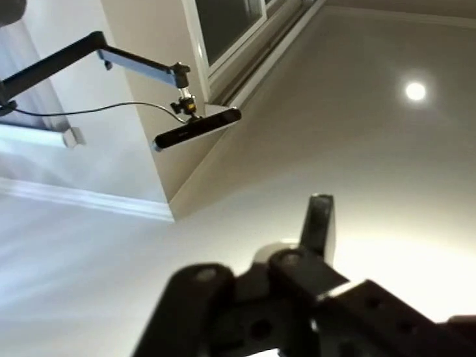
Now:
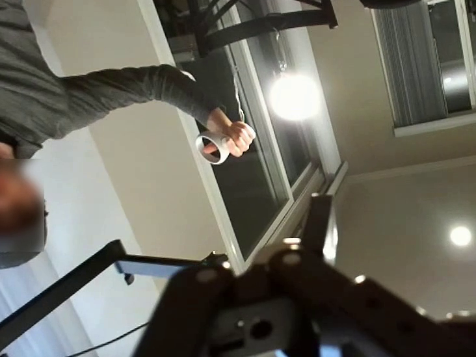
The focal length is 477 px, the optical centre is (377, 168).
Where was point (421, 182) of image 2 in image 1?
[396, 31]
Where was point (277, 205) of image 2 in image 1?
[249, 19]
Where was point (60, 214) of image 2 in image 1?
out of view
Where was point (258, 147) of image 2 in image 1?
out of view
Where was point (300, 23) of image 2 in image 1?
out of view
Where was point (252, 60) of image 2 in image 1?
out of view
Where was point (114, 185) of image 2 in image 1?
out of view
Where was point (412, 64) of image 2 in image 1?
out of view
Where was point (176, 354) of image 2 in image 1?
on the gripper
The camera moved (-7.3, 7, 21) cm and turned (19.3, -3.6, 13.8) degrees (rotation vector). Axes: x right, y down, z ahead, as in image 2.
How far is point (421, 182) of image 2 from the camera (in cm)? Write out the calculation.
Match in image 1: (396, 31)
Lens distortion: small
Corrected for the turn = (396, 31) rotated by (-19.3, 3.6, -13.8) degrees = (412, 190)
Shift in x = 412 - 421 = -9 px, too small to triangulate
Depth: about 409.6 cm
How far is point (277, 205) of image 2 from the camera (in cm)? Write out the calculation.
Match in image 1: (249, 19)
Lens distortion: small
Corrected for the turn = (249, 19) rotated by (-19.3, 3.6, -13.8) degrees = (273, 213)
Shift in y = 213 - 205 = 8 px, too small to triangulate
Depth: about 327.2 cm
